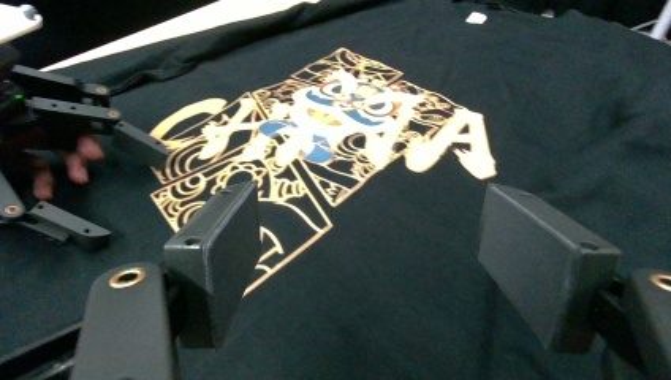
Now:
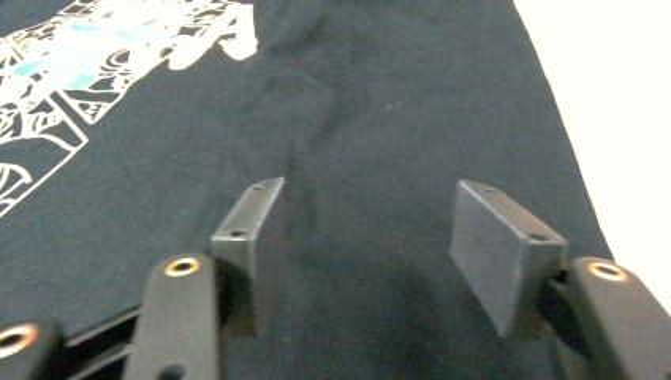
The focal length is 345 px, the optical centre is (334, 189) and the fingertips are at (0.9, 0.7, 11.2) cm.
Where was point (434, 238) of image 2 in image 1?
out of view
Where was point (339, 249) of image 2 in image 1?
out of view
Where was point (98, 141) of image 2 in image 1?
[342, 229]
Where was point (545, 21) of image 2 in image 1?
out of view
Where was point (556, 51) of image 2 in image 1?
out of view
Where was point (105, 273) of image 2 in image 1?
out of view
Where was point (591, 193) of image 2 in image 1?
out of view
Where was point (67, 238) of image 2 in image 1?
[322, 332]
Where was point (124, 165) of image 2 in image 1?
[371, 266]
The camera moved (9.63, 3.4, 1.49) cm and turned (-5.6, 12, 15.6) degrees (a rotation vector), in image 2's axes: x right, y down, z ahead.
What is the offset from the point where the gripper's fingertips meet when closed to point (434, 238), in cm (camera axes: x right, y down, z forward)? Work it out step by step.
In image 1: out of view, so can't triangulate
Estimated depth ≈ 12.9 cm
Right of the camera = (x - centre x) * depth / focal length = (434 - 334) * 12.9 / 345 = 3.7 cm
Down from the camera = (y - centre y) * depth / focal length = (238 - 189) * 12.9 / 345 = 1.8 cm
From the fingertips = (right, down, depth) - fingertips = (3.7, 1.8, 12.9) - (0.9, 0.7, 11.2) = (2.8, 1.1, 1.7) cm
Would closing now pinch that exact spot? maybe
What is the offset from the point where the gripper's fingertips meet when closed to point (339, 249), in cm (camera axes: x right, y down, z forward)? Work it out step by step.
In image 1: out of view, so can't triangulate
Estimated depth ≈ 13.1 cm
Right of the camera = (x - centre x) * depth / focal length = (339 - 334) * 13.1 / 345 = 0.2 cm
Down from the camera = (y - centre y) * depth / focal length = (249 - 189) * 13.1 / 345 = 2.3 cm
From the fingertips = (right, down, depth) - fingertips = (0.2, 2.3, 13.1) - (0.9, 0.7, 11.2) = (-0.7, 1.6, 1.9) cm
Would closing now pinch that exact spot? no
